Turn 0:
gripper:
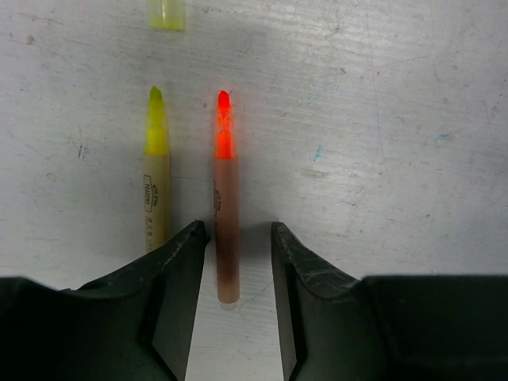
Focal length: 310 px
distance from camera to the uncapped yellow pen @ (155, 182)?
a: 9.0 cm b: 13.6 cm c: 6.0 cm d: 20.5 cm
b
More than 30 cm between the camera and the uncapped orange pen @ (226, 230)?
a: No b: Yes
a
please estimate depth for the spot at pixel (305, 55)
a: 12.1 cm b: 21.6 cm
a
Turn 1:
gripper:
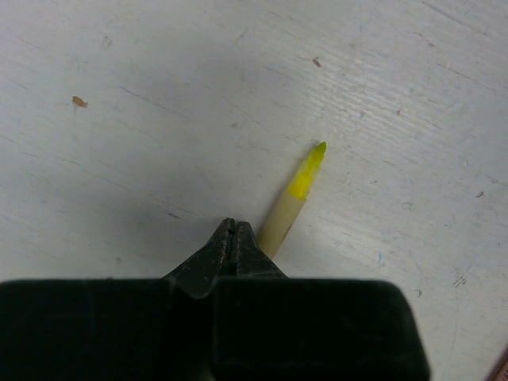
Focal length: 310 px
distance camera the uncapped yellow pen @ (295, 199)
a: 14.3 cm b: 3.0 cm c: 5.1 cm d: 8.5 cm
a
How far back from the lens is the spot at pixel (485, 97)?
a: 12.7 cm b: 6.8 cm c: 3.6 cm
a
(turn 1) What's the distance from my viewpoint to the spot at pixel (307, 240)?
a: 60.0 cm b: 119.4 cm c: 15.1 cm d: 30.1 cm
c
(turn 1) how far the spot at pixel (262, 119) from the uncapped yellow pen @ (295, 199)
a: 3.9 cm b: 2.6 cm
a
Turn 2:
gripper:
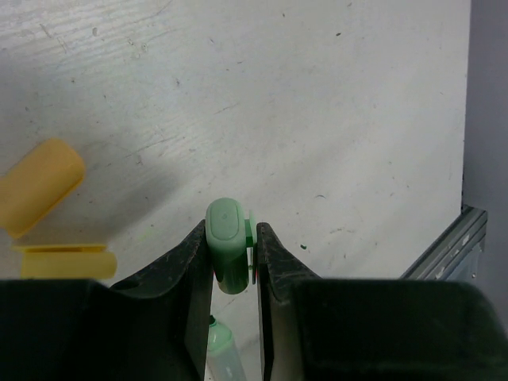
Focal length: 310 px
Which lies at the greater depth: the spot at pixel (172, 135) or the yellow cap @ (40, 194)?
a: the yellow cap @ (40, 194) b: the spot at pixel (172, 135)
b
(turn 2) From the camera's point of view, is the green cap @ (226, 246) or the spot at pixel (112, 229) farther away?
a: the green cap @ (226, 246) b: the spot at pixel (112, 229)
b
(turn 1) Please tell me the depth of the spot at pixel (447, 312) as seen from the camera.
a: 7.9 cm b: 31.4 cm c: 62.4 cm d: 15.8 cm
d
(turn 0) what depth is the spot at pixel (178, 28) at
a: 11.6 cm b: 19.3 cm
a
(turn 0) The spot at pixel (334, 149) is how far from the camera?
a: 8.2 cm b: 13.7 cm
b
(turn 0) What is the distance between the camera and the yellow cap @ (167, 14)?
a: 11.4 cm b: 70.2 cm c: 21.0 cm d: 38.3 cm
a
